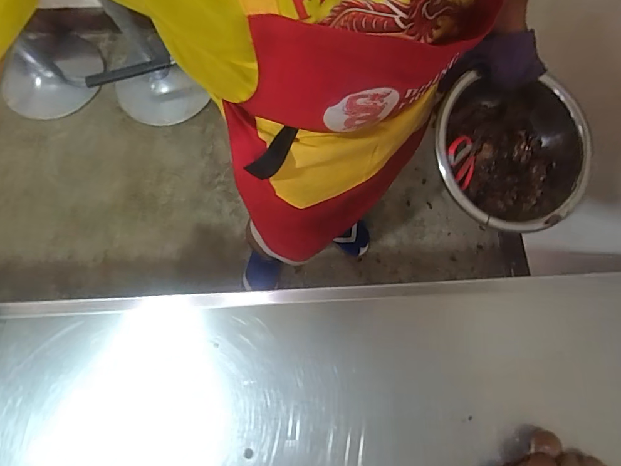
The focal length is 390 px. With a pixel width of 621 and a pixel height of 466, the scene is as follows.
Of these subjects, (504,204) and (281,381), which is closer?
(281,381)

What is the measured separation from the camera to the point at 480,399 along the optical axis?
0.61 meters

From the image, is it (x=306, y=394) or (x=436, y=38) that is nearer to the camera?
(x=436, y=38)

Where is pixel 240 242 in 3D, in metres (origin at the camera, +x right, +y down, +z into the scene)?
(-0.228, 0.029, 1.353)

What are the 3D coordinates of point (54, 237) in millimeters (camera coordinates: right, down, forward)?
(-854, 9, 1419)

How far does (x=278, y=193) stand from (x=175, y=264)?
846mm

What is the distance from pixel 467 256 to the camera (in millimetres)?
1253

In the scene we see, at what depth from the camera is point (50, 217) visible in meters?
1.43

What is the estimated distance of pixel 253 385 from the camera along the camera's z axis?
0.53 metres

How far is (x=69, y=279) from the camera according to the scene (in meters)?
1.39

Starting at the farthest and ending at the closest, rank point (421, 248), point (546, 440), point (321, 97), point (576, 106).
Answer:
point (421, 248) → point (576, 106) → point (546, 440) → point (321, 97)

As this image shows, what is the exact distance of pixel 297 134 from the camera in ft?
1.76

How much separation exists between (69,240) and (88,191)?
177mm

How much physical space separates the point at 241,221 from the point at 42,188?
707 millimetres

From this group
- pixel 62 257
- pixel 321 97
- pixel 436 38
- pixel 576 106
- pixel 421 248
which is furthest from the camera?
pixel 62 257

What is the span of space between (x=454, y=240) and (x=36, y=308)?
1.08 meters

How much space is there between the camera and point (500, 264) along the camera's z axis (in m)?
1.22

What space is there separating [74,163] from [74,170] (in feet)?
0.09

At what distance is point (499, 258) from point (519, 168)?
2.075 ft

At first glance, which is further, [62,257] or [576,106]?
[62,257]

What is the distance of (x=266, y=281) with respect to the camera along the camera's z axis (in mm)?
1264

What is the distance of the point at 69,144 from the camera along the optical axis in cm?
151.0

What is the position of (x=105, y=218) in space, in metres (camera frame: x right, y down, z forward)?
(-0.697, -0.053, 1.430)
